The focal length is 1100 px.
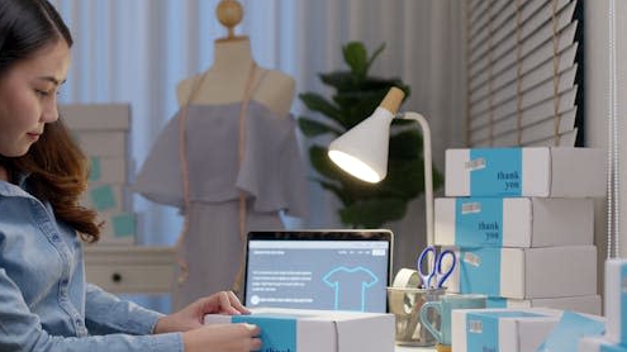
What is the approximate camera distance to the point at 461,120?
4068mm

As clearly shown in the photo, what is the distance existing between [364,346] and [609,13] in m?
0.95

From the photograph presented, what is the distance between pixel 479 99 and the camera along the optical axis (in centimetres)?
381

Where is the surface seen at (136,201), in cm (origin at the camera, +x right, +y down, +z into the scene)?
(-67, 10, 413)

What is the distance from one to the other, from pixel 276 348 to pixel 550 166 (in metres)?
0.70

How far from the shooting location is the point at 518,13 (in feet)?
10.1

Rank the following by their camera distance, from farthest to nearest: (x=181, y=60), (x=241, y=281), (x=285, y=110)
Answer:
(x=181, y=60), (x=285, y=110), (x=241, y=281)

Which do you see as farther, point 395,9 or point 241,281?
point 395,9

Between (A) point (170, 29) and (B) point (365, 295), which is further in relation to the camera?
(A) point (170, 29)

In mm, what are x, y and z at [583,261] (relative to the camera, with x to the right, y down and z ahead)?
(521, 165, 2149)

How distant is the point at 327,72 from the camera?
410 centimetres

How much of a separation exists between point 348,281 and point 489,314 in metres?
0.62

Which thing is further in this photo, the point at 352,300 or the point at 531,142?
the point at 531,142

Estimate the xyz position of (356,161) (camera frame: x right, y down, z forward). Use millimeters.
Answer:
(85, -29, 2173)

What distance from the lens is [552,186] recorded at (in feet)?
6.90

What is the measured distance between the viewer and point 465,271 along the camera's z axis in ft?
7.33

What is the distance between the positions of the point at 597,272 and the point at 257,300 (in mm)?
701

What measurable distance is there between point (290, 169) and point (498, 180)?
4.59ft

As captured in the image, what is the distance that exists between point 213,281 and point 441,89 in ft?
3.95

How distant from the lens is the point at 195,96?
139 inches

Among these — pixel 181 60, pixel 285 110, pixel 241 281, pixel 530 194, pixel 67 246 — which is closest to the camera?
pixel 67 246

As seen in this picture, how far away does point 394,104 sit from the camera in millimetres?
2158

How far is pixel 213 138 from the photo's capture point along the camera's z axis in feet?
11.4
